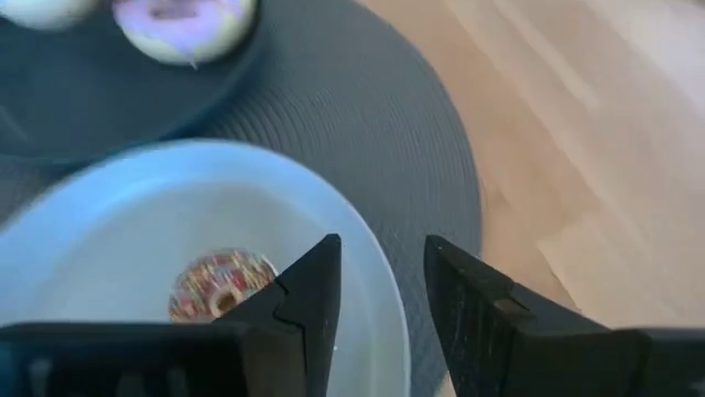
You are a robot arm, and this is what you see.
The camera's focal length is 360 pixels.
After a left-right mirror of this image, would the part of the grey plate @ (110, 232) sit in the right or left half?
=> Right.
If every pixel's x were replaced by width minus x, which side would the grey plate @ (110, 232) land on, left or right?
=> Right.
